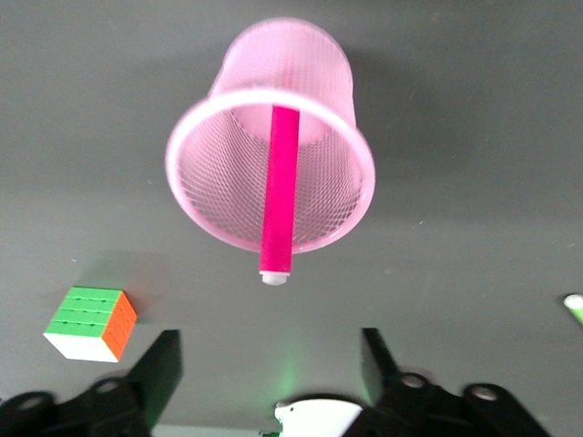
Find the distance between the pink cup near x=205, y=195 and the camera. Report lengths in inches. 7.1
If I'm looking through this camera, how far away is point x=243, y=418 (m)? 0.723
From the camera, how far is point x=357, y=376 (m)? 0.534
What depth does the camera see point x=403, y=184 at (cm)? 27.0
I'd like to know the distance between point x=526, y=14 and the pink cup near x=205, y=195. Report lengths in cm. 19.4
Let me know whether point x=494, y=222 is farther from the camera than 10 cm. yep
